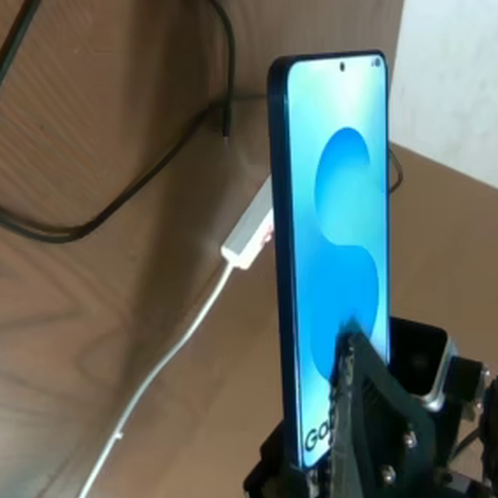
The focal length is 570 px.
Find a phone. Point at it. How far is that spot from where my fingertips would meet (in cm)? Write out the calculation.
Where the fingertips would meet: pixel (206, 403), depth ≈ 9.5 cm
Phone: pixel (327, 88), depth ≈ 20.2 cm
Forward = object depth - fingertip depth = 20.2 - 9.5 = 10.7 cm
Right of the fingertips ≈ 4.2 cm
Down from the fingertips ≈ -7.4 cm
Distance = √(forward² + right² + down²) = √(10.7² + 4.2² + (-7.4)²) = 13.7 cm
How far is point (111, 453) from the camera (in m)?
0.647
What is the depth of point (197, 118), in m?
0.417
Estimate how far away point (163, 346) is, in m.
0.616
